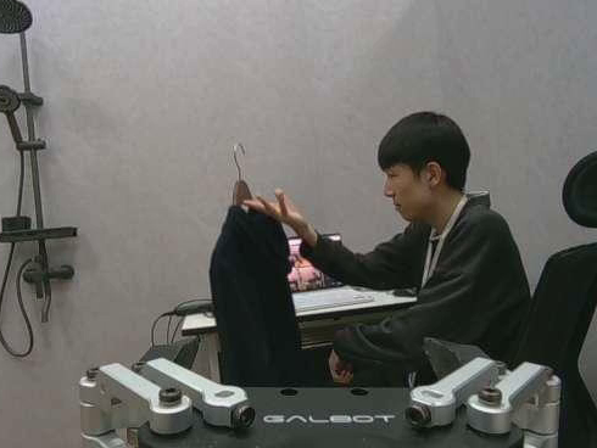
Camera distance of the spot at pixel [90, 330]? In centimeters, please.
200.1
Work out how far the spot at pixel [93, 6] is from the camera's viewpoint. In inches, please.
80.2
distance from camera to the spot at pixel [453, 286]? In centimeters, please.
103.7
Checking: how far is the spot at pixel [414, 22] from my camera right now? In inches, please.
90.1
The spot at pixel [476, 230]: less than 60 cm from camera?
No.
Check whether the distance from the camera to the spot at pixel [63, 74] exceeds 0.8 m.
Yes.
